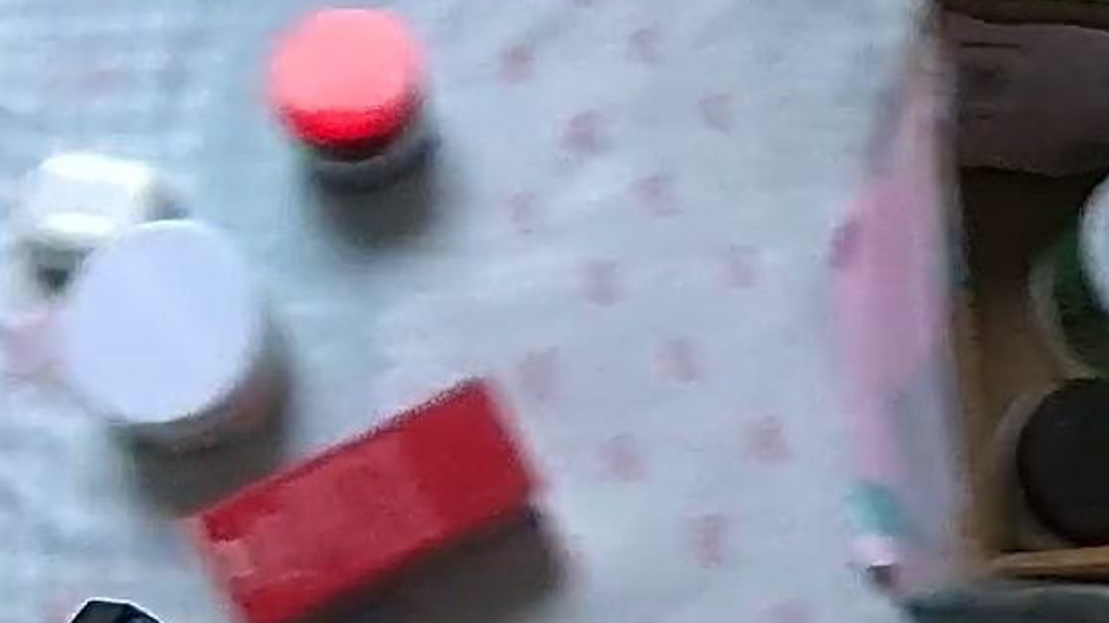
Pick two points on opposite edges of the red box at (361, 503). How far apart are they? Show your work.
Real size ≈ 4.5 cm
Endpoints: (333, 444), (397, 578)
Size in the image = √((397 - 333)² + (578 - 444)²) = 148 px
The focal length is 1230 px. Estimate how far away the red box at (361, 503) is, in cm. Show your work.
Depth = focal length · real size / size in the image = 1230 · 4.5 / 148 = 37.4 cm
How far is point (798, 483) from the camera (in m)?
0.400
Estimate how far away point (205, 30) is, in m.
0.445
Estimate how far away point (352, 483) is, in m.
0.351
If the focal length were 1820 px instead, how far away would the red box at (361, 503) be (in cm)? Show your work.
Depth = focal length · real size / size in the image = 1820 · 4.5 / 148 = 55.3 cm
